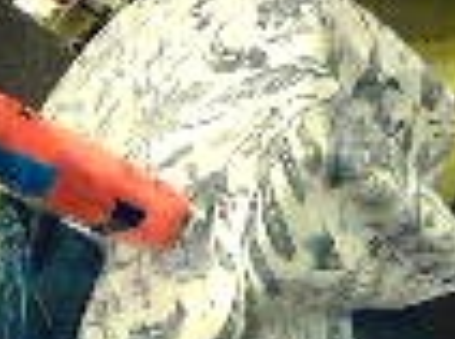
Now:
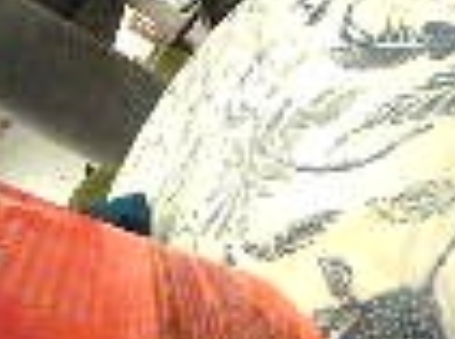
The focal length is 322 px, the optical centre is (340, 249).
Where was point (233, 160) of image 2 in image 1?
[141, 120]
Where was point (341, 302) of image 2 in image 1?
[192, 181]
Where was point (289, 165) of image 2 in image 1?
[174, 122]
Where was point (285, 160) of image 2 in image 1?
[172, 120]
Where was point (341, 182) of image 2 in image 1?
[198, 130]
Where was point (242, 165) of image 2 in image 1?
[147, 123]
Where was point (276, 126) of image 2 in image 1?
[169, 100]
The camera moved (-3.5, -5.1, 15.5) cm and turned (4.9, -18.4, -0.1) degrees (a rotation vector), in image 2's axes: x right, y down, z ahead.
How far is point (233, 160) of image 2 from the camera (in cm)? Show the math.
Match in image 1: (141, 120)
Lens distortion: too large to triangulate
Estimated depth ≈ 22.0 cm
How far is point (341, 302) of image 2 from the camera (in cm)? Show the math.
Match in image 1: (192, 181)
Lens distortion: too large to triangulate
Estimated depth ≈ 11.3 cm
